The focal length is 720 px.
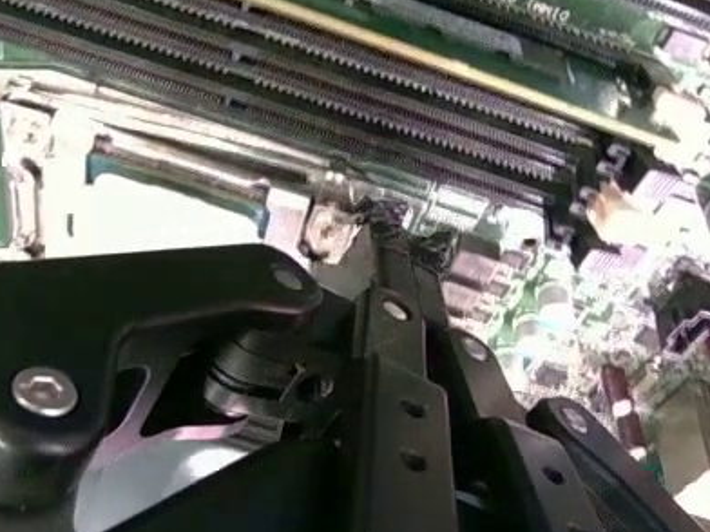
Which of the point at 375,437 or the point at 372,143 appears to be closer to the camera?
the point at 375,437

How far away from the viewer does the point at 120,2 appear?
0.450 feet

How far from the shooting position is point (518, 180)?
152 mm

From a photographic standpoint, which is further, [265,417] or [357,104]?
[357,104]

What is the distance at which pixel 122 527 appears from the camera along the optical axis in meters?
0.066

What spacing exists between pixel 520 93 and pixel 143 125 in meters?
0.084

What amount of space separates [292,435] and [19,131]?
0.323ft

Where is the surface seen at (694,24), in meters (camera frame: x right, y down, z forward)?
(0.055, -0.039, 0.119)

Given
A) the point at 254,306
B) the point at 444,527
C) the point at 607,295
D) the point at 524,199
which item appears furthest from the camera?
the point at 607,295

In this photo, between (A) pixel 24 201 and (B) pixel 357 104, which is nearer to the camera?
(B) pixel 357 104

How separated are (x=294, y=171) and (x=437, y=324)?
0.174ft

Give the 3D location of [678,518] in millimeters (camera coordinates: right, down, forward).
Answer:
(46, 36, 101)

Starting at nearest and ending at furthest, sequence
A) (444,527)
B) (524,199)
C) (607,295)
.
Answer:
(444,527), (524,199), (607,295)

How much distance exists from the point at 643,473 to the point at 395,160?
7.8 cm

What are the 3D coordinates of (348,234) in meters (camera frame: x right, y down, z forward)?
(-0.001, -0.007, 0.166)

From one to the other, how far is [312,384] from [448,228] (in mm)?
71

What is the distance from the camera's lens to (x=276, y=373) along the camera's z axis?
0.347 feet

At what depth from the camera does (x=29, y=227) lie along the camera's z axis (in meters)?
0.176

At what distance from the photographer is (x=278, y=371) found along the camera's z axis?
0.106m

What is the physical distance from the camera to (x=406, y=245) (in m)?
0.153

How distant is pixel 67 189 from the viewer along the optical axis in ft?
0.540

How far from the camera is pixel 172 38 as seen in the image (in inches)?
5.52

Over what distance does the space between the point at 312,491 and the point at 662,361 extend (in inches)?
5.35
